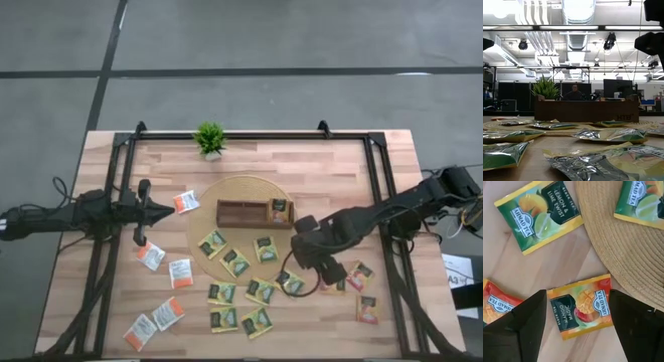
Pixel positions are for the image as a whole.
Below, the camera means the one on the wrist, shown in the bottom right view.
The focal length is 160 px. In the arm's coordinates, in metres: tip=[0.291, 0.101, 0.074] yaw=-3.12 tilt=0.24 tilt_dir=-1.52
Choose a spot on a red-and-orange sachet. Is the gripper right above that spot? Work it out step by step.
Red-and-orange sachet: pixel (491, 309)
Spot straight below the gripper: (575, 278)
Error right in the image: about -0.099 m
Error up in the image: about -0.035 m
Image right, in the arm's axes = (cos(yaw), sin(yaw)) = (cos(-3.12), sin(-3.12)) = (-1.000, -0.022)
Image up, in the arm's axes = (-sin(yaw), cos(yaw)) = (0.022, -1.000)
Move = error right * image right + error up * image up = -0.099 * (-1.000, -0.022) + (-0.035) * (0.022, -1.000) = (0.098, 0.037) m
Target = tip + move = (0.291, 0.101) + (0.098, 0.037) = (0.389, 0.138) m
Length of the move = sqrt(0.098^2 + 0.037^2) = 0.105 m
Lined up (within 0.02 m)? 0.105 >= 0.02, so no
